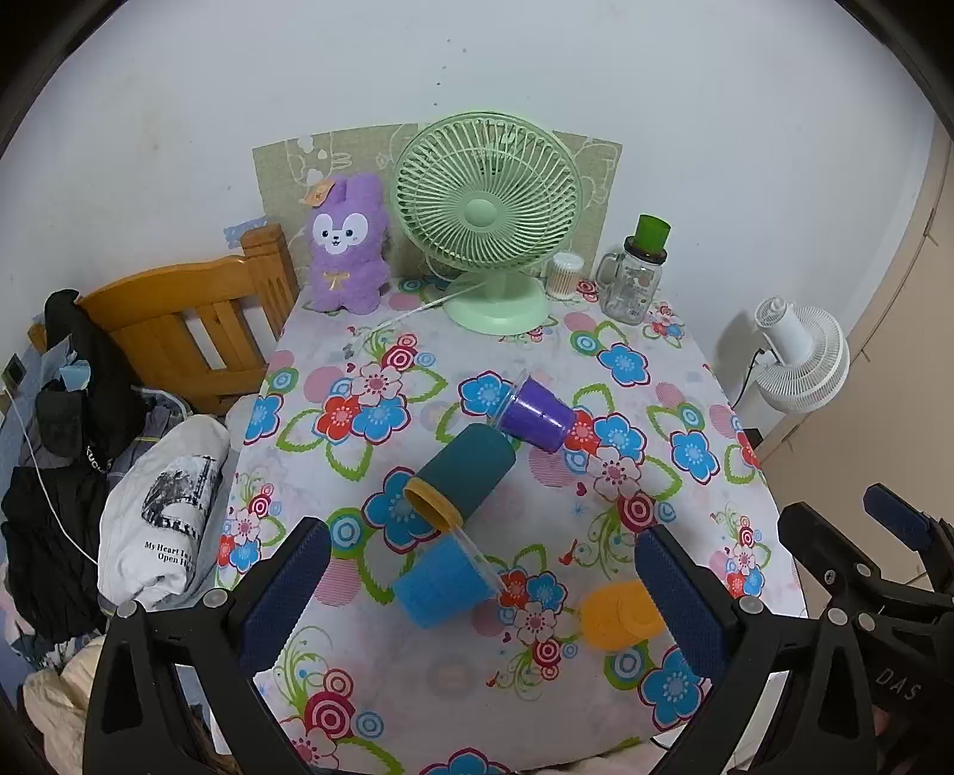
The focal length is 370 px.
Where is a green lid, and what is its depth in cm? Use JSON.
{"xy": [652, 235], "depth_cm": 46.4}
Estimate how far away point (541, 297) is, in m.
0.585
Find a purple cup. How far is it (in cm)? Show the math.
Pixel: (535, 407)
Edge pixels: (511, 398), (564, 441)
Span in pixels = √((564 − 511)² + (441 − 398)²) = 68 px
Real span ≈ 7.4 cm
Depth = focal length × real span ÷ span in pixels = 370 × 7.4 ÷ 68 = 40.3 cm
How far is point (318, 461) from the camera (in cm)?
39.9
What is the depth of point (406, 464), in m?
0.407
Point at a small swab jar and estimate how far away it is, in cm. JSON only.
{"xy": [564, 276], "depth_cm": 57.9}
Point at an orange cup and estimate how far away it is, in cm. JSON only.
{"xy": [620, 614], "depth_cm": 24.0}
